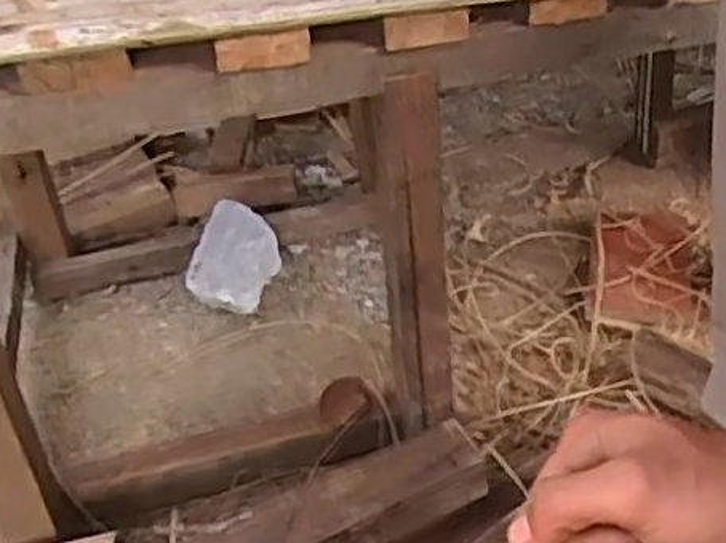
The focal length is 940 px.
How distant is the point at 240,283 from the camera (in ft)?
3.287

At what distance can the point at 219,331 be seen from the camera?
1.008 metres

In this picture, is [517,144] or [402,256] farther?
[517,144]

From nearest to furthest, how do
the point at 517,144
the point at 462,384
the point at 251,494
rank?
the point at 251,494 < the point at 462,384 < the point at 517,144

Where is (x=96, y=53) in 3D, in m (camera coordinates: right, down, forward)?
(-0.150, -0.126, 0.557)

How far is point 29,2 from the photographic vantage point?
0.602 m

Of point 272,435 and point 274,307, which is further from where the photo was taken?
point 274,307

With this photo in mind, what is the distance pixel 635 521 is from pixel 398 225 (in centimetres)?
35.4

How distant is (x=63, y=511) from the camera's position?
810mm

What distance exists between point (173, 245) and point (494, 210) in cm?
38.1

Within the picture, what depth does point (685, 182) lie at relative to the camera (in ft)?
3.855

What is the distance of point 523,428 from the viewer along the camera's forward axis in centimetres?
87.7

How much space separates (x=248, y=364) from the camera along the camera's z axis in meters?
0.981

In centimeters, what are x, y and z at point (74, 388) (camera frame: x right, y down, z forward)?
(-27.1, 10.8, 98.3)

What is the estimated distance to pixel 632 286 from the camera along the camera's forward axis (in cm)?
99.4

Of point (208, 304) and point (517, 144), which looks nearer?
point (208, 304)

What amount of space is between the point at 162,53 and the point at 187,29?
23 mm

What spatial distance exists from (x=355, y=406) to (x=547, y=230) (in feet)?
1.313

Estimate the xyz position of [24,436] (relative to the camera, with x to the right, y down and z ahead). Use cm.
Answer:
(-22.8, 11.0, 71.5)

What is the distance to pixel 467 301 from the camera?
41.54 inches

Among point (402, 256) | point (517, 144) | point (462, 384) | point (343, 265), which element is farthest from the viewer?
point (517, 144)

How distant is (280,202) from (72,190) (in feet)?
0.753

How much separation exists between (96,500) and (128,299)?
0.861ft
